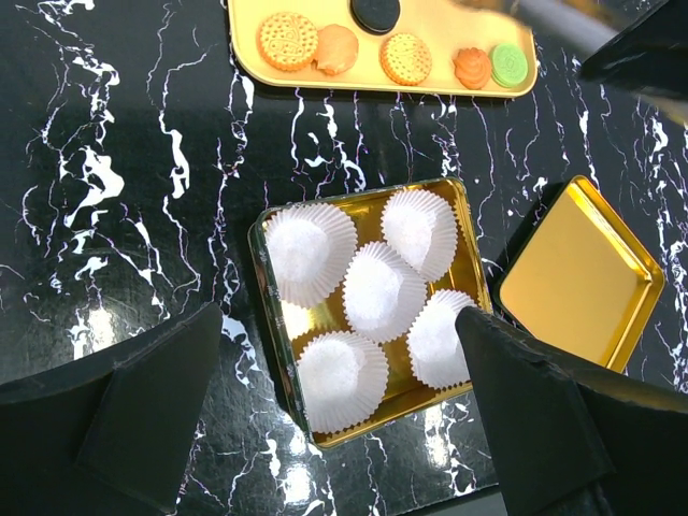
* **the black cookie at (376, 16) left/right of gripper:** right
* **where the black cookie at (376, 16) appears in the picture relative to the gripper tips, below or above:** above
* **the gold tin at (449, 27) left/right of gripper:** right
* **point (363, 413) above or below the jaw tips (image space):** below
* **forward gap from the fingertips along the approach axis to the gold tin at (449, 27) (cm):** 35.8
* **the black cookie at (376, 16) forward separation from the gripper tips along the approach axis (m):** 0.324
